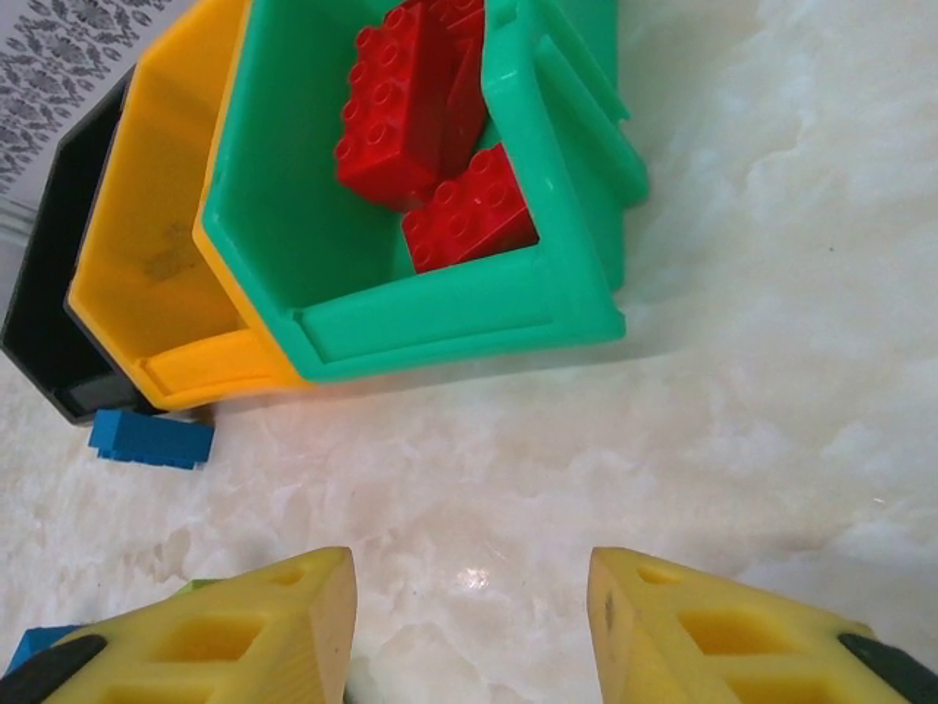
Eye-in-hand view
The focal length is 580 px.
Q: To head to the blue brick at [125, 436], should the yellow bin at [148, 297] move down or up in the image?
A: down
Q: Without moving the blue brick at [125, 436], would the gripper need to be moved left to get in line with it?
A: yep
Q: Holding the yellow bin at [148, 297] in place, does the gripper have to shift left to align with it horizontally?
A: yep
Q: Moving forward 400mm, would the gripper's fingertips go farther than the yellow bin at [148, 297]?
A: yep
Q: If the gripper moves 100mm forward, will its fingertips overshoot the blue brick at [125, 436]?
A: nope
